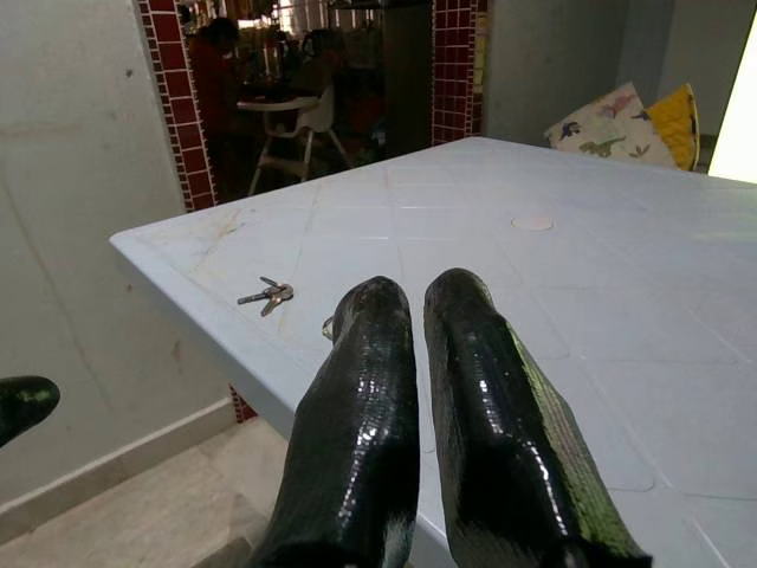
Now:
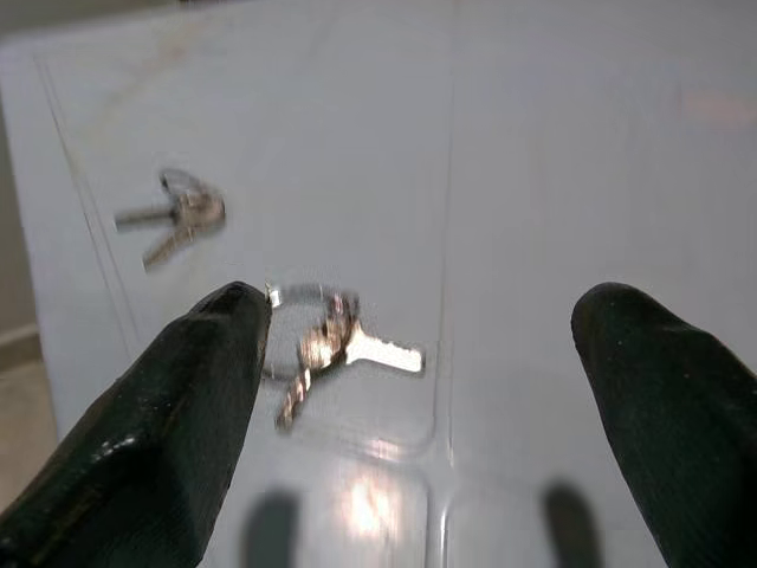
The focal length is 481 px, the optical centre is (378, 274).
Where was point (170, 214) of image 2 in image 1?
[265, 296]
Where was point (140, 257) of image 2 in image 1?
[257, 312]
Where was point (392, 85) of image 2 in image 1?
[360, 232]
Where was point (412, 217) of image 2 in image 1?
hidden
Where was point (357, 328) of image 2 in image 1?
hidden
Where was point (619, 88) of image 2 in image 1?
[480, 220]
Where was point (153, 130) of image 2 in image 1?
[236, 265]
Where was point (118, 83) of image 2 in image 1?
[202, 248]
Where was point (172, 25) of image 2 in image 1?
[219, 218]
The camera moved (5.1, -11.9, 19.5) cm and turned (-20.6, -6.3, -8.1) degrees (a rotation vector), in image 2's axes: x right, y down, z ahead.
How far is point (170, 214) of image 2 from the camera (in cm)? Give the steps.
Match in image 1: (265, 296)
Lens distortion: small
Without the rotation = (265, 296) rotated by (20.6, 6.3, 8.1) degrees = (326, 106)
Parallax in x = 326 - 170 = 156 px
Pixels from centre = 326 - 378 = -52 px
Depth = (focal length * move right - pixels from centre * move ahead) / parallax = (481 * 5.1 - (-52) * 19.5) / 156 = (2453.1 - (-1014)) / 156 = 3467.1 / 156 = 22.2 cm
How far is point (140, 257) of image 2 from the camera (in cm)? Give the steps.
Match in image 1: (257, 312)
Lens distortion: small
Without the rotation = (257, 312) rotated by (20.6, 6.3, 8.1) degrees = (317, 122)
Parallax in x = 317 - 140 = 177 px
Pixels from centre = 317 - 378 = -61 px
Depth = (focal length * move right - pixels from centre * move ahead) / parallax = (481 * 5.1 - (-61) * 19.5) / 177 = (2453.1 - (-1189.5)) / 177 = 3642.6 / 177 = 20.6 cm
